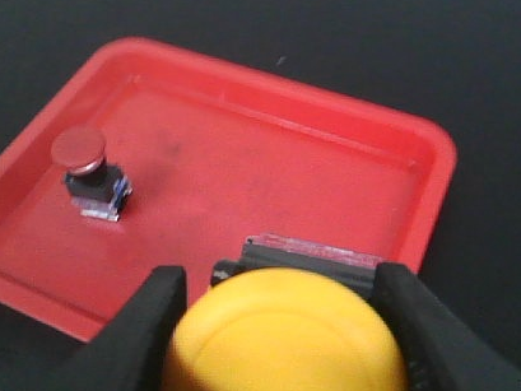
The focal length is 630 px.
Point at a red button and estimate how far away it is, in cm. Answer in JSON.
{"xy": [78, 149], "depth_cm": 44.6}
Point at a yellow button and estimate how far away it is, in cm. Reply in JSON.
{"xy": [284, 385], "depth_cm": 9.5}
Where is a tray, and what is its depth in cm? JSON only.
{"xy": [233, 152], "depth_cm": 53.5}
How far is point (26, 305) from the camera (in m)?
0.421
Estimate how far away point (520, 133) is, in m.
0.536
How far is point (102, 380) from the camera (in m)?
0.079
